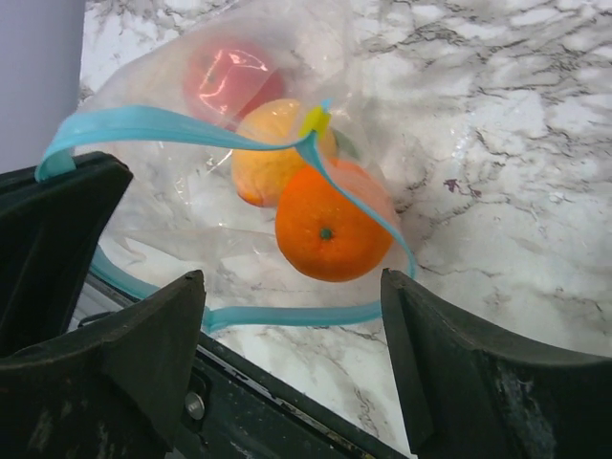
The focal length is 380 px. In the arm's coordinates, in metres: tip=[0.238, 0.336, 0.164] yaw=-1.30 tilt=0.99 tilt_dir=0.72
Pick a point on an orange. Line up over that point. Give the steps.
Orange: at (328, 238)
Where the gripper would land: (377, 263)
Offset right in the picture ≈ -0.019 m
Offset up in the picture ≈ 0.016 m
Picture right, in the arm's axes = (cos(yaw), sin(yaw)) = (cos(-1.30), sin(-1.30)) = (0.267, -0.964)
Picture up, in the arm's axes = (-sin(yaw), cos(yaw)) = (0.964, 0.267)
Move = offset right × picture right + offset up × picture up = -0.019 × (0.267, -0.964) + 0.016 × (0.964, 0.267) = (0.010, 0.023) m
Target = tip + move = (0.238, 0.336) + (0.010, 0.023) = (0.248, 0.359) m
Distance to move = √(0.010² + 0.023²) = 0.025 m
Lined up already (within 0.02 m)? 0.025 ≥ 0.02, so no
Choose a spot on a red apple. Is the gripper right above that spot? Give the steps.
Red apple: at (234, 81)
Where the gripper would land: (377, 263)
Offset right in the picture ≈ -0.120 m
Offset up in the picture ≈ 0.134 m
Picture right, in the arm's axes = (cos(yaw), sin(yaw)) = (cos(-1.30), sin(-1.30)) = (0.267, -0.964)
Picture up, in the arm's axes = (-sin(yaw), cos(yaw)) = (0.964, 0.267)
Move = offset right × picture right + offset up × picture up = -0.120 × (0.267, -0.964) + 0.134 × (0.964, 0.267) = (0.097, 0.151) m
Target = tip + move = (0.238, 0.336) + (0.097, 0.151) = (0.335, 0.487) m
Distance to move = √(0.097² + 0.151²) = 0.179 m
Lined up (within 0.02 m)? 0.179 ≥ 0.02, so no
